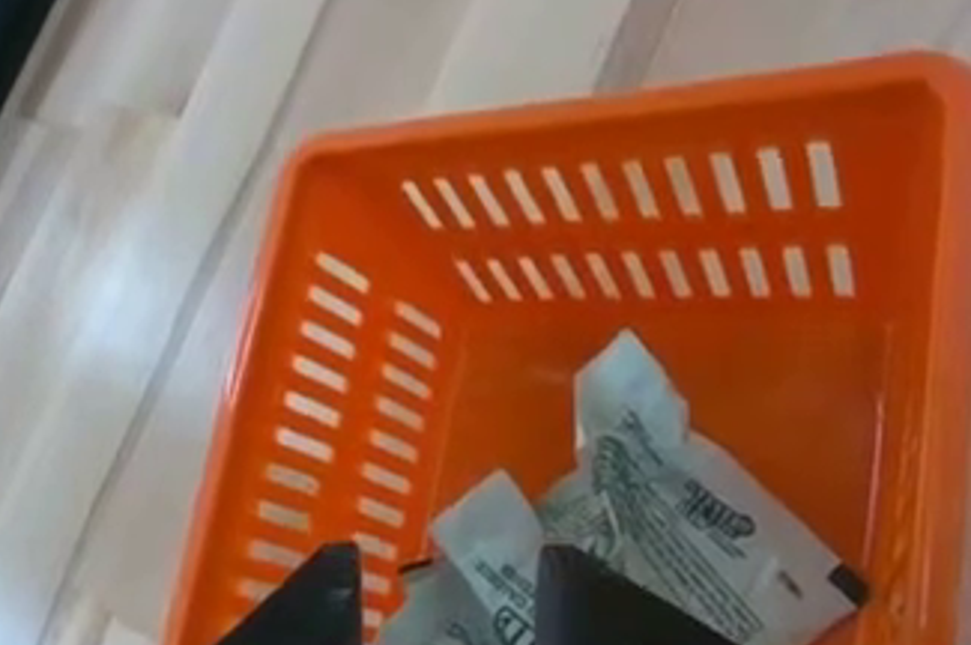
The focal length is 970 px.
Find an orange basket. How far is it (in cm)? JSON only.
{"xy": [357, 380], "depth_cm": 19.0}
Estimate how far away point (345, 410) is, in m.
0.188
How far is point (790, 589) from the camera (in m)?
0.154
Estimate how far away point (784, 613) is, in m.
0.154
